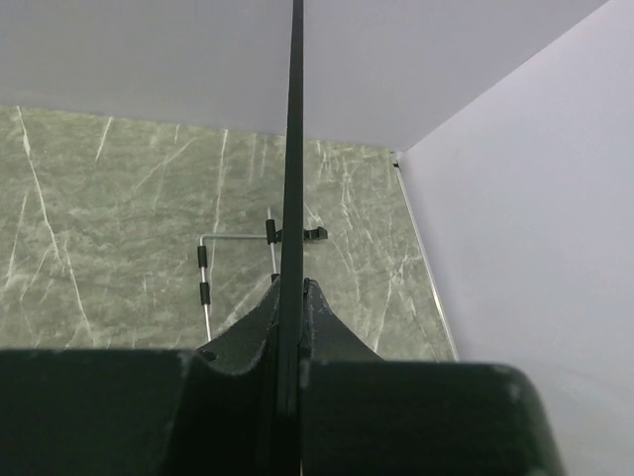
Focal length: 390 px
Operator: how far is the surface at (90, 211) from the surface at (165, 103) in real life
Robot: about 16.2 centimeters
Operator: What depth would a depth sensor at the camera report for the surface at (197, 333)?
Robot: about 43.9 centimeters
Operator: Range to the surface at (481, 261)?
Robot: about 64.9 centimeters
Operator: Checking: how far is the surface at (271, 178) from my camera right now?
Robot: about 57.0 centimeters
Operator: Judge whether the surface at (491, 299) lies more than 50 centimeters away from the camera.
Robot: yes
